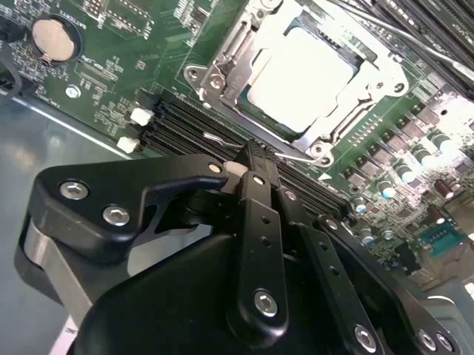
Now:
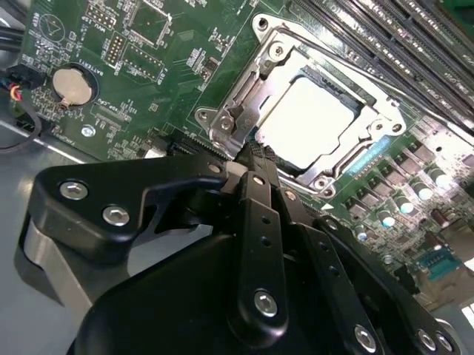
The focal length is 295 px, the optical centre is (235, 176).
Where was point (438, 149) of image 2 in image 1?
[443, 112]
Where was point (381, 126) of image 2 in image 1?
[381, 84]
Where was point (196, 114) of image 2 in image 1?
[185, 72]
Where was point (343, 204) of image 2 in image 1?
[341, 174]
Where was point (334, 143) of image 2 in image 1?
[331, 104]
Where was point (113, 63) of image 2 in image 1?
[96, 14]
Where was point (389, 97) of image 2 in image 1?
[391, 53]
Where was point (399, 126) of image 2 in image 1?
[401, 85]
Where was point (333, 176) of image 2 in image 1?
[331, 141]
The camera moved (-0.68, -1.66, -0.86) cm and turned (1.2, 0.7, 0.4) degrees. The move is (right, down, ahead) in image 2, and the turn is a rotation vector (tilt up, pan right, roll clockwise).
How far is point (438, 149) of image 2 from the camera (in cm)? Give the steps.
Same point in image 1: (443, 112)
Lens distortion: small
Without the rotation = (443, 112) rotated by (-1.2, -0.7, -0.4) degrees = (436, 118)
Disparity in y = 118 − 149 = -31 px
Pixels from centre = 118 − 176 = -58 px
Depth = (focal length × move down − pixels from centre × move ahead) ÷ disparity = (295 × (-1.66) − (-58) × (-0.86)) ÷ (-31) = (-489.7 − 49.88) ÷ (-31) = -539.58 ÷ (-31) = 17.4 cm
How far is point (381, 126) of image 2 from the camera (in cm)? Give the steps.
Same point in image 1: (381, 84)
Lens distortion: small
Without the rotation = (381, 84) rotated by (-1.2, -0.7, -0.4) degrees = (375, 90)
Disparity in y = 90 − 126 = -36 px
Pixels from centre = 90 − 176 = -86 px
Depth = (focal length × move down − pixels from centre × move ahead) ÷ disparity = (295 × (-1.66) − (-86) × (-0.86)) ÷ (-36) = (-489.7 − 73.96) ÷ (-36) = -563.66 ÷ (-36) = 15.7 cm
